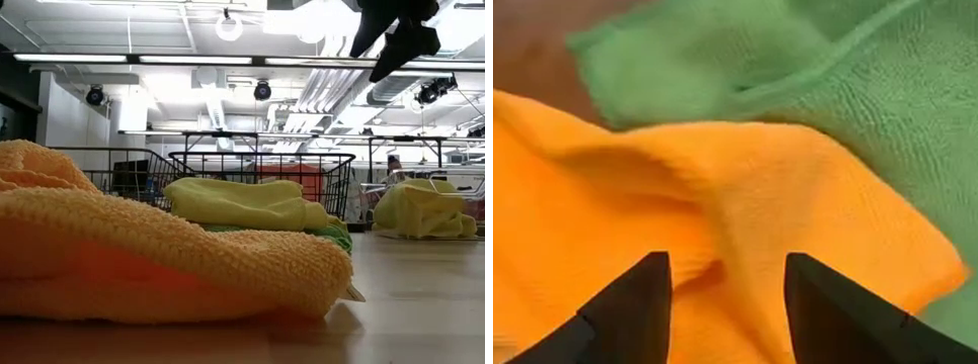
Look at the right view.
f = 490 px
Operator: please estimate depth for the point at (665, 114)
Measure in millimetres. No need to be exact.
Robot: 168 millimeters
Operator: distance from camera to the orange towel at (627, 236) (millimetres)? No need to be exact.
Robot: 155 millimeters
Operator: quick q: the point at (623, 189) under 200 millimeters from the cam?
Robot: Yes
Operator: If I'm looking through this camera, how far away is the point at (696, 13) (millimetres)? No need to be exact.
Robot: 165 millimeters
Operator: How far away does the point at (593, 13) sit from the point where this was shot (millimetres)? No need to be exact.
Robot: 168 millimeters
